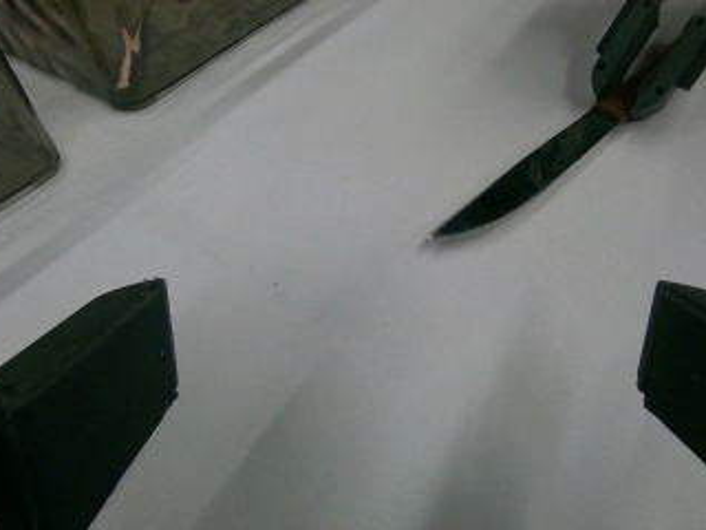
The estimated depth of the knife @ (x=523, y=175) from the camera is 18.1 centimeters.
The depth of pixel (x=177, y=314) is 14.4 centimeters.
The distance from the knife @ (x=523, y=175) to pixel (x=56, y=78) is 20.1 centimeters.
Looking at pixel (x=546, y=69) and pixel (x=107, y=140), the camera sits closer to pixel (x=107, y=140).
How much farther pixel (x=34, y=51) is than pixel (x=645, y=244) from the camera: 3.3 centimeters.
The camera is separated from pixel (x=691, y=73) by 18.9 centimeters.
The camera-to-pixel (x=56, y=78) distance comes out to 20.8 centimeters.
